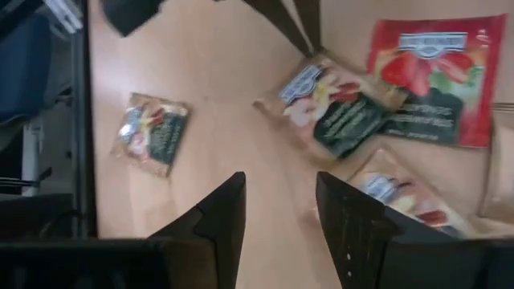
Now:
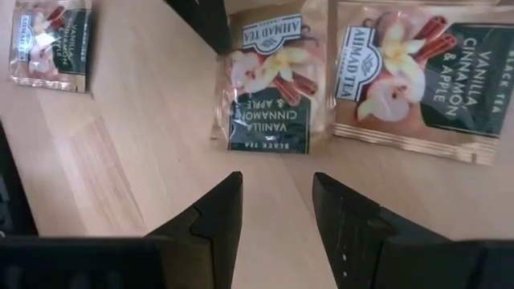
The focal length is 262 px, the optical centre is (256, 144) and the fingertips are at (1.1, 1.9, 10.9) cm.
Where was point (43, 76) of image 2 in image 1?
[136, 157]
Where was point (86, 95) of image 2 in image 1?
[165, 180]
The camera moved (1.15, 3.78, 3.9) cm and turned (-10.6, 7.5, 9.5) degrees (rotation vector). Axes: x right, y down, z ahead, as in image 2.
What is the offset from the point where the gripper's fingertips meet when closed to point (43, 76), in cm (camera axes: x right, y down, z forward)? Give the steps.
Same point in image 1: (136, 157)
Lens distortion: small
With the camera's turn undone = (136, 157) rotated by (10.6, -7.5, -9.5) degrees = (92, 132)
Disparity in y = 132 - 76 = 56 px
Pixels from centre = 132 - 144 = -12 px
Depth = (focal length * move down - pixels from centre * move ahead) / disparity = (262 * 3.78 - (-12) * 3.9) / 56 = (990.36 - (-46.8)) / 56 = 1037.16 / 56 = 18.5 cm
Right of the camera ≈ -15.2 cm
Down from the camera ≈ -4.9 cm
Offset = (right, down, depth) - fingertips = (-15.2, -4.9, 18.5) - (1.1, 1.9, 10.9) = (-16.3, -6.8, 7.6) cm
Is that point where the fingertips would close? no
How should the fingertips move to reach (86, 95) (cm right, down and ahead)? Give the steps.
Same point in image 1: (165, 180)
Lens distortion: small
With the camera's turn undone = (165, 180) rotated by (10.6, -7.5, -9.5) degrees = (130, 150)
Disparity in y = 150 - 95 = 55 px
Pixels from centre = 150 - 144 = 6 px
Depth = (focal length * move down - pixels from centre * move ahead) / disparity = (262 * 3.78 - 6 * 3.9) / 55 = (990.36 - 23.4) / 55 = 966.96 / 55 = 17.6 cm
Right of the camera = (x - centre x) * depth / focal length = (86 - 256) * 17.6 / 262 = -11.4 cm
Down from the camera = (y - centre y) * depth / focal length = (95 - 144) * 17.6 / 262 = -3.3 cm
Offset = (right, down, depth) - fingertips = (-11.4, -3.3, 17.6) - (1.1, 1.9, 10.9) = (-12.5, -5.2, 6.7) cm
Is that point where the fingertips would close? no
